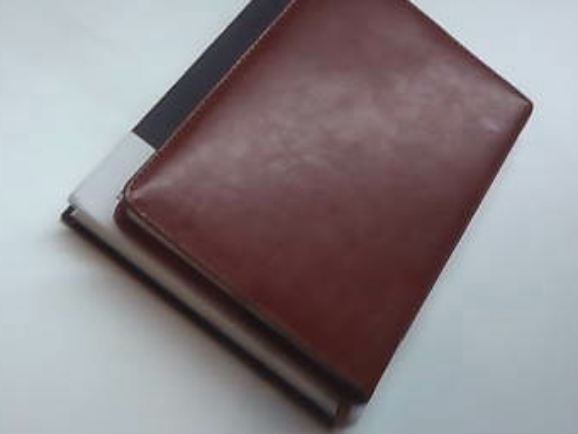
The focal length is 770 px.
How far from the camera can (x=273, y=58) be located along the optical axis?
0.407m

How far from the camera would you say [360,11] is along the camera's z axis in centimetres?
44.5

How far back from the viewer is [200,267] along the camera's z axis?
1.134 feet

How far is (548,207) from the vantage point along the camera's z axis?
50.9 cm

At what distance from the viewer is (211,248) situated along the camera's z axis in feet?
1.140

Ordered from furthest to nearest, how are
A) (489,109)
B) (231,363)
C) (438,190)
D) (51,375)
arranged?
(489,109)
(438,190)
(231,363)
(51,375)

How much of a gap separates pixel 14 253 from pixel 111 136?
0.084m

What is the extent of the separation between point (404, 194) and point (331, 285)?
71 millimetres

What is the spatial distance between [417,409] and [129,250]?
6.88 inches

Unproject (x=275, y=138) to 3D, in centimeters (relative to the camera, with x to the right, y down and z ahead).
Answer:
(-0.7, -3.9, 38.7)

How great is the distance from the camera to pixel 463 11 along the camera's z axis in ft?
1.811

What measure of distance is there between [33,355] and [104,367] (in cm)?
3.3

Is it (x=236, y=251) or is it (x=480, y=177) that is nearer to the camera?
(x=236, y=251)

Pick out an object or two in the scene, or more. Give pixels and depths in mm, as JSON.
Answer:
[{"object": "black book", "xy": [226, 41], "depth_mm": 428}, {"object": "red book", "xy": [327, 168], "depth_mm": 393}]

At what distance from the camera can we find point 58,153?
38.6 centimetres

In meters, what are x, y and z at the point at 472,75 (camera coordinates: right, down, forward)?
(0.103, -0.080, 0.460)

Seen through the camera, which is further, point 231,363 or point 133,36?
point 133,36

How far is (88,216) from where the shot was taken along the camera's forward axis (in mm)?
356
